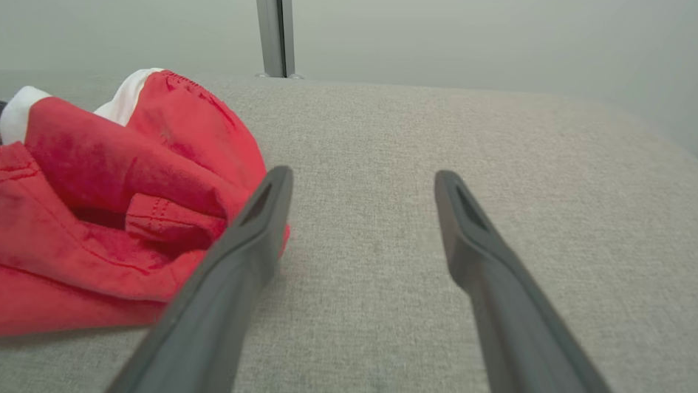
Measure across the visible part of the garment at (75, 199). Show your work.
Actual size ≈ 10.4 cm
Opposite edges: (67, 102), (87, 326)
Size in pixels = √((87 - 67)² + (326 - 102)²) = 225 px
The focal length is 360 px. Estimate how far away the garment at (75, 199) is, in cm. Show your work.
Depth = focal length × actual size / size in pixels = 360 × 10.4 / 225 = 16.6 cm
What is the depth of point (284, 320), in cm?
17.6
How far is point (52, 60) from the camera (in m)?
0.729
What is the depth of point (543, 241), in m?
0.230
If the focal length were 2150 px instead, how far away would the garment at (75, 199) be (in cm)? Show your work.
Depth = focal length × actual size / size in pixels = 2150 × 10.4 / 225 = 99.4 cm
